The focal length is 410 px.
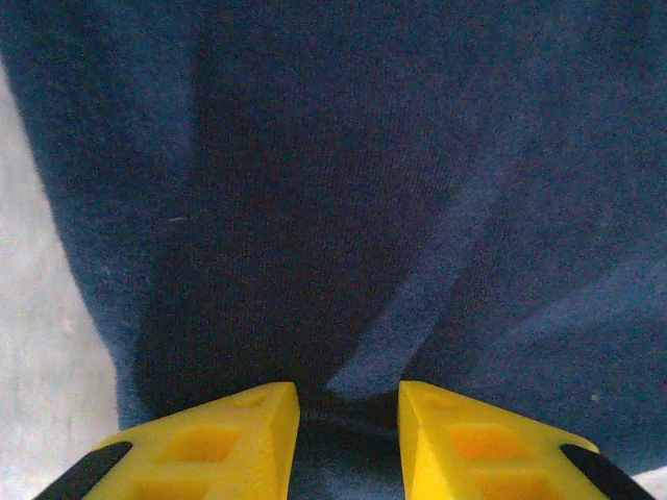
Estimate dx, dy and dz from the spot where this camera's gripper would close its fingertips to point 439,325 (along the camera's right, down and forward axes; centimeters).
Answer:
(2.2, -1.8, 0.1)

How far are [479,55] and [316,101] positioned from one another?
0.119ft

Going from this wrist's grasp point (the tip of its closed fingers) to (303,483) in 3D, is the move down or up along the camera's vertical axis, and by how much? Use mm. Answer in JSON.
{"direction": "down", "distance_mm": 20}

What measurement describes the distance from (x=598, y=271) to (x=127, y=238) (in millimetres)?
103

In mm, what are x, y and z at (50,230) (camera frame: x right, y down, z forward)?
(-50, -3, 71)

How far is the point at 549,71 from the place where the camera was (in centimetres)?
8.5

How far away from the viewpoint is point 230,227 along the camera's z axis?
78 millimetres

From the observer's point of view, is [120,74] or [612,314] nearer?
[120,74]

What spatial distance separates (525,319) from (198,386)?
0.076 m

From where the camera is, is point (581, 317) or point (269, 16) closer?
point (269, 16)

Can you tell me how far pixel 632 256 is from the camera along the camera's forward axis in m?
0.097

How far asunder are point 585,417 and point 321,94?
10.6cm

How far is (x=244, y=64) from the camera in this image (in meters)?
0.070

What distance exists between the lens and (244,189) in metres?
0.076

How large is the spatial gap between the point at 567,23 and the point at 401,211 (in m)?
0.051

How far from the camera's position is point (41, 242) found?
2.79 inches

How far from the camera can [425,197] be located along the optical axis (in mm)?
87

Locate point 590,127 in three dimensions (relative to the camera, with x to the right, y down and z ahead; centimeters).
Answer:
(5.6, -2.7, 9.0)

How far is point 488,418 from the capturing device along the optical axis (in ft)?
0.234

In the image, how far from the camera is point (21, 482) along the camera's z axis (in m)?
0.084

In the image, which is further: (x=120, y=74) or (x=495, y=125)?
(x=495, y=125)

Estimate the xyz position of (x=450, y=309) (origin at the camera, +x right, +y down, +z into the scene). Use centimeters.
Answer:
(2.6, 1.4, 9.4)

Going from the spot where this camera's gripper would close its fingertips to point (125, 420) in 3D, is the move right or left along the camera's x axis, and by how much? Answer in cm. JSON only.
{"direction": "left", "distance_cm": 4.6}

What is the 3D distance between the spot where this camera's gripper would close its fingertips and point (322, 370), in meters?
0.011

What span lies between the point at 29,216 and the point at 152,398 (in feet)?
0.138
